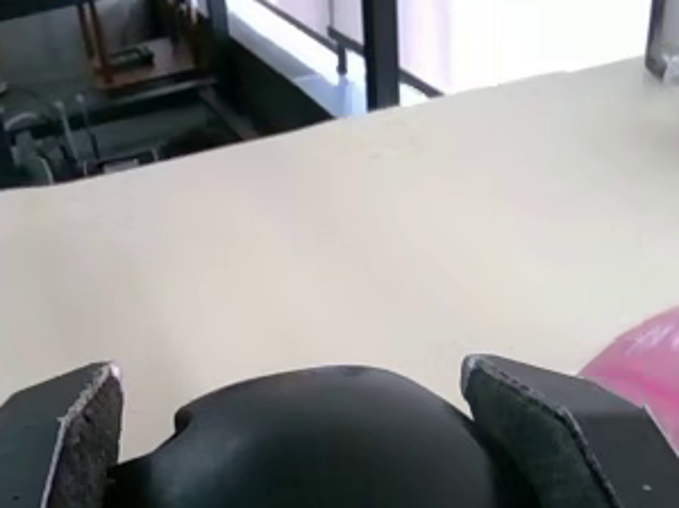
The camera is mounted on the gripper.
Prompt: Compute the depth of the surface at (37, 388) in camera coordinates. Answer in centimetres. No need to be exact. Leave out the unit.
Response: 8

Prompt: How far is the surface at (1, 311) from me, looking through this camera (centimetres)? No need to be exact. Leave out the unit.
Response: 65

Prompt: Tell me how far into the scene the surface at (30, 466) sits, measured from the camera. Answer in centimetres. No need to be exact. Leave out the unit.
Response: 7

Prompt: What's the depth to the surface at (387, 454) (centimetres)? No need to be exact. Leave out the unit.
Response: 8

